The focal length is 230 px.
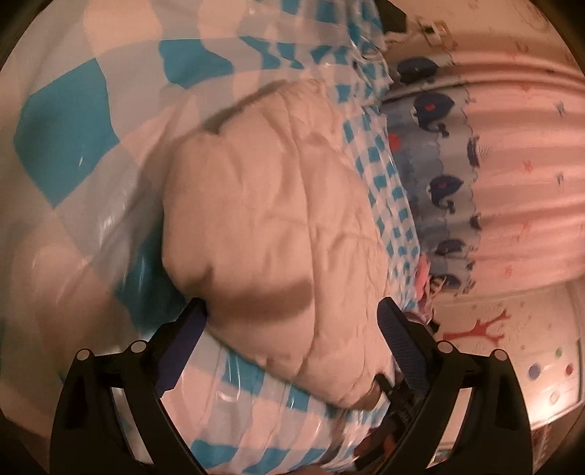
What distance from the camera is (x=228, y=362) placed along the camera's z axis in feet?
0.470

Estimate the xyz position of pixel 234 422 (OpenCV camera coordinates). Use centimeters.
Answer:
(-4.5, 14.9, 13.3)

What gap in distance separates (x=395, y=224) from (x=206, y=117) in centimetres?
82.5

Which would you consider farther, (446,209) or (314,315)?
(446,209)

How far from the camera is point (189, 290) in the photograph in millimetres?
96

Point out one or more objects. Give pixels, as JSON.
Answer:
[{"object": "checked cover", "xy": [61, 128]}]

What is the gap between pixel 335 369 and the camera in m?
0.167

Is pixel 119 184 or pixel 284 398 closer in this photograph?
pixel 119 184

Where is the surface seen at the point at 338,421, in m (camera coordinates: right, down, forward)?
(0.086, 0.327, 0.297)

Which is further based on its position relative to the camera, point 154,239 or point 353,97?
point 353,97

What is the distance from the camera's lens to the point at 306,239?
128 mm

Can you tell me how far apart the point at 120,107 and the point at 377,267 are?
0.875ft

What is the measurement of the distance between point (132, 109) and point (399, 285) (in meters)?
0.988

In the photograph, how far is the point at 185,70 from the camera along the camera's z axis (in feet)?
0.353

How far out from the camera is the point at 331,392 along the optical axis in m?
0.195

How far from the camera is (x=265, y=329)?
116 mm

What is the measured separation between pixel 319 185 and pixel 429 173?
112.3cm

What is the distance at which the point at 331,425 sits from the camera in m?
0.271
